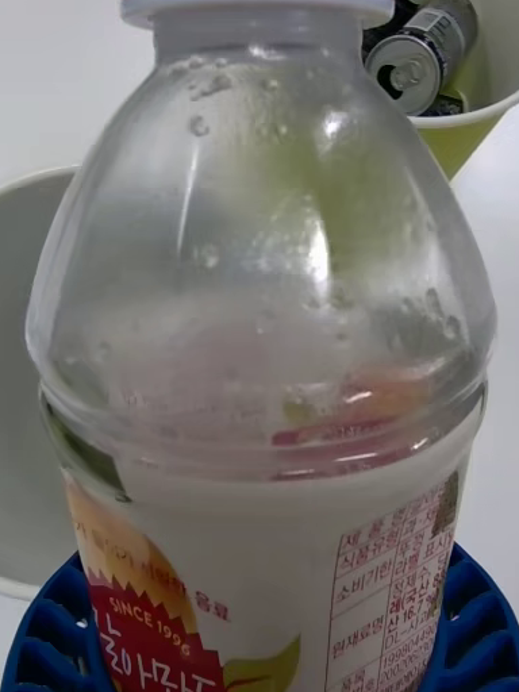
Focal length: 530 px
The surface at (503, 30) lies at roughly 37 centimeters from the camera.
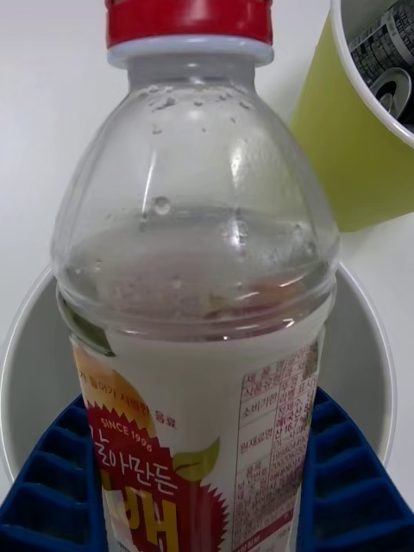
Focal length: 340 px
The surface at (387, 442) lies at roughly 17 centimeters from the camera.
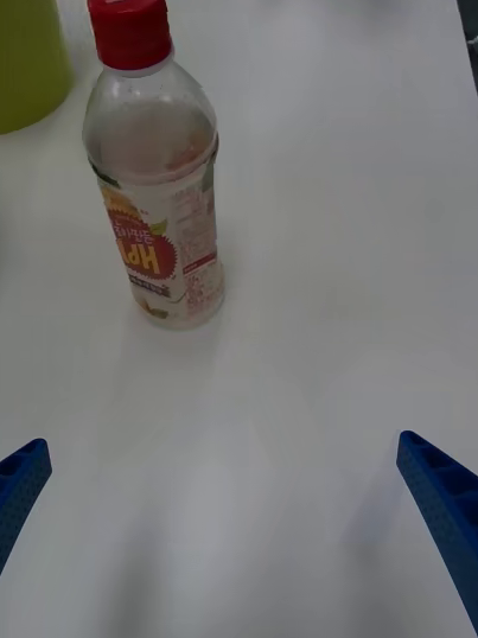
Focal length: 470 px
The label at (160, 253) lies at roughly 26 centimeters from the camera.
